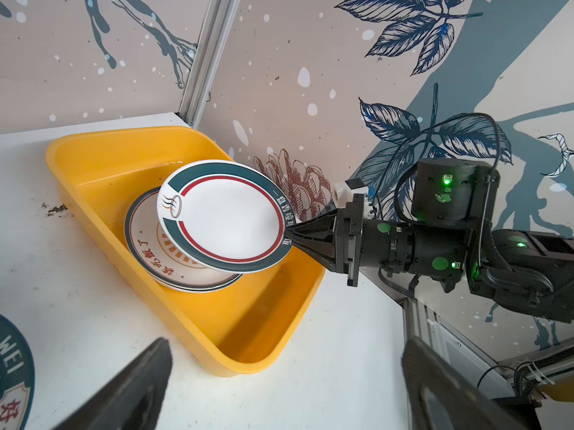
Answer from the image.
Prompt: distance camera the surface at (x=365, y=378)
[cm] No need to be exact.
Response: 39

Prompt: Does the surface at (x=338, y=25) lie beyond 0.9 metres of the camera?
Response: No.

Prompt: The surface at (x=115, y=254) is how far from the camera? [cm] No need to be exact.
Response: 25

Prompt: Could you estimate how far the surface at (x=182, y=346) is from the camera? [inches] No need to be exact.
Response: 11

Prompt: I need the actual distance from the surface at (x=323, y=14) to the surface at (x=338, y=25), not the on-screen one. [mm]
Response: 35

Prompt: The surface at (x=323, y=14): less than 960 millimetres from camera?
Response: Yes.

